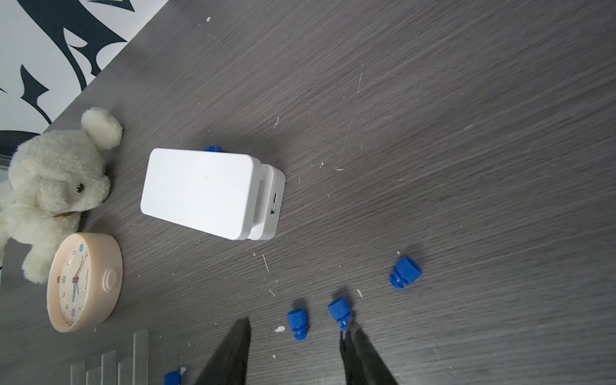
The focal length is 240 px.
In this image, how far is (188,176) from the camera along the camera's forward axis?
226 millimetres

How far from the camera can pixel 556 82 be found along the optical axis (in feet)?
0.525

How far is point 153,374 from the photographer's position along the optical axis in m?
0.290

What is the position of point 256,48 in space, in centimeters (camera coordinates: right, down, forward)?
(-6.4, -16.5, 29.3)

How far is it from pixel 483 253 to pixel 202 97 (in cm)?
34.9

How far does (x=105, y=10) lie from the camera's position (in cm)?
42.9

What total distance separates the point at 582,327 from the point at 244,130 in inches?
11.98

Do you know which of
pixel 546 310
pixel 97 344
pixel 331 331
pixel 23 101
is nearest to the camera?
pixel 546 310

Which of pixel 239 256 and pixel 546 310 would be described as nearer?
pixel 546 310

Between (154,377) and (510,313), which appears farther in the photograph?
(154,377)

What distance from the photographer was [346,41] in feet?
0.777

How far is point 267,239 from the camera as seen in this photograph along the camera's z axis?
0.233 metres

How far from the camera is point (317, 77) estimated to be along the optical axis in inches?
9.67

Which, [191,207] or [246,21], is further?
[246,21]

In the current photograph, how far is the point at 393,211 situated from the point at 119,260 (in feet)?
1.221

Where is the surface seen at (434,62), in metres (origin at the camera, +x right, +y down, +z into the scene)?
(0.103, -0.099, 0.196)

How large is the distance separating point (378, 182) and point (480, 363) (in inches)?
5.15

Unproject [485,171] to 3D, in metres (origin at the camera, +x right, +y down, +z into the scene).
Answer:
(0.124, -0.014, 0.169)

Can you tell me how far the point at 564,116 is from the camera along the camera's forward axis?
0.510ft

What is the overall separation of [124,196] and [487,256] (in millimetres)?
456

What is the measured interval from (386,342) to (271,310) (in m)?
0.107

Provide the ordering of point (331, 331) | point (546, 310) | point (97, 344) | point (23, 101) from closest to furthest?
point (546, 310) < point (331, 331) < point (97, 344) < point (23, 101)

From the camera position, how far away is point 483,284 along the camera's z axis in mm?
160
